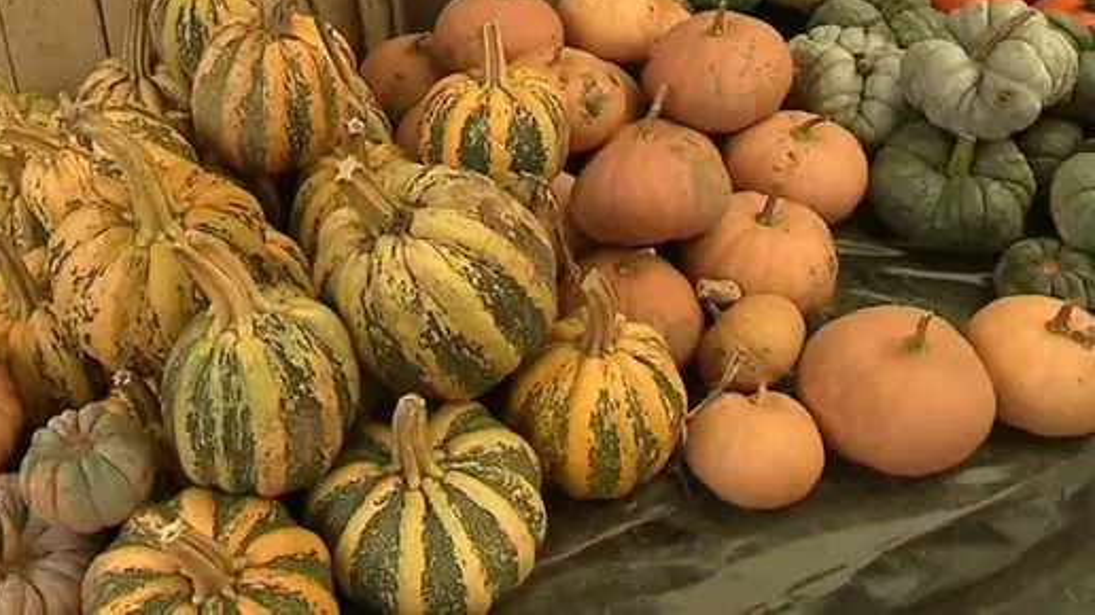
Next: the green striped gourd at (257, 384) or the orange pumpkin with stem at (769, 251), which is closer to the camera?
The green striped gourd.
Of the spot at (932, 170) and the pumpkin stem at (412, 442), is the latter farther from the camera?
No.
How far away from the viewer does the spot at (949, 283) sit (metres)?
Around 2.186 metres.
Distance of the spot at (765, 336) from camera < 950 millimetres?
No.
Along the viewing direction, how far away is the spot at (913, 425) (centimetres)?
Around 183.0 centimetres.
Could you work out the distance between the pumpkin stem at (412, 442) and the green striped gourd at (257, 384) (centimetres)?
Around 14.5 centimetres.
